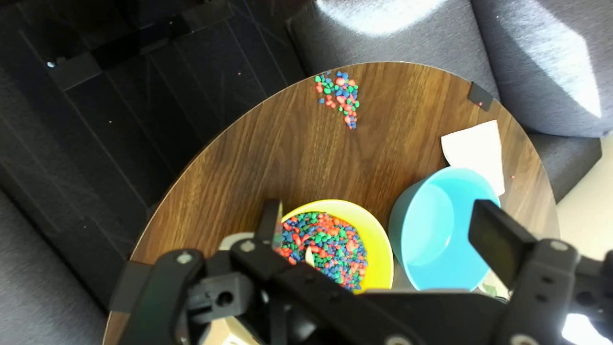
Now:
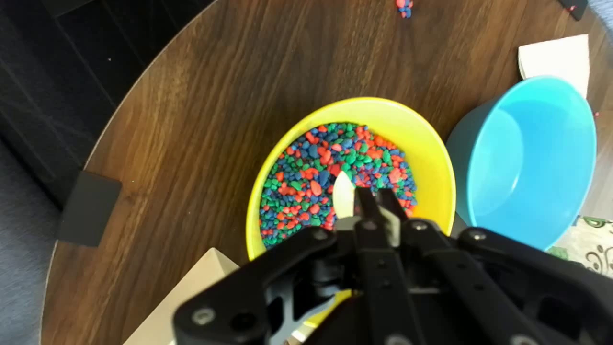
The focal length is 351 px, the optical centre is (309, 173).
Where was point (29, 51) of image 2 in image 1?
[38, 119]
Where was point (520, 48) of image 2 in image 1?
[442, 137]
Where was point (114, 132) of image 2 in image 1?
[150, 232]
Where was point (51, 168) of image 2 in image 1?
[56, 224]
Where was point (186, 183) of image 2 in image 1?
hidden
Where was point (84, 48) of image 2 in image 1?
[87, 114]
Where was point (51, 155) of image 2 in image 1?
[56, 211]
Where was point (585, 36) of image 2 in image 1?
[494, 121]
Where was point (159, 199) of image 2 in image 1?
hidden
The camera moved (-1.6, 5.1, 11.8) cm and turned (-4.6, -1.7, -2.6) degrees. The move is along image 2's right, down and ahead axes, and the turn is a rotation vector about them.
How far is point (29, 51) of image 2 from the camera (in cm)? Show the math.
Match in image 1: (38, 119)
Lens distortion: small
With the camera's turn undone = (38, 119) rotated by (4.6, 1.7, 2.6) degrees = (53, 79)
Parallax in y = 79 - 51 = 28 px
Pixels from centre = 79 - 173 = -94 px
Depth = (focal length * move down - pixels from centre * move ahead) / parallax = (351 * 5.1 - (-94) * 11.8) / 28 = (1790.1 - (-1109.2)) / 28 = 2899.3 / 28 = 103.5 cm
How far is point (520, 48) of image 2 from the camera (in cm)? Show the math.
Match in image 1: (442, 137)
Lens distortion: small
With the camera's turn undone = (442, 137) rotated by (4.6, 1.7, 2.6) degrees = (458, 114)
Parallax in y = 114 - 48 = 66 px
Pixels from centre = 114 - 173 = -59 px
Depth = (focal length * move down - pixels from centre * move ahead) / parallax = (351 * 5.1 - (-59) * 11.8) / 66 = (1790.1 - (-696.2)) / 66 = 2486.3 / 66 = 37.7 cm
